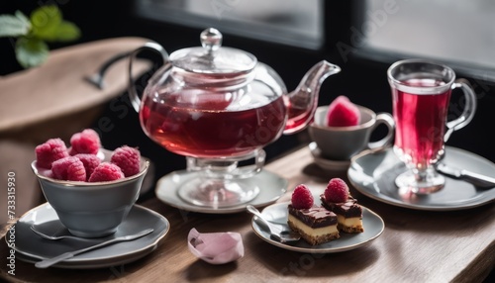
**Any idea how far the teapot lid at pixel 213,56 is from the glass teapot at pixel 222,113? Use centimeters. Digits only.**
7.1

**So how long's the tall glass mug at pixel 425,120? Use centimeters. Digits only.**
14.2

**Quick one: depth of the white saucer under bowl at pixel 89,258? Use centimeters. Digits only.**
108.2

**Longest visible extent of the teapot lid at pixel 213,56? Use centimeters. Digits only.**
8.9

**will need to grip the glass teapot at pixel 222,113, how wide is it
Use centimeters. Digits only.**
18.4

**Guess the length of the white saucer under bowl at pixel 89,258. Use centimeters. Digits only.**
15.2

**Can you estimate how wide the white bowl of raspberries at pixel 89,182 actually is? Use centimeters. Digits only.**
10.6

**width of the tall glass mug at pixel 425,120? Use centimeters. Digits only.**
8.0

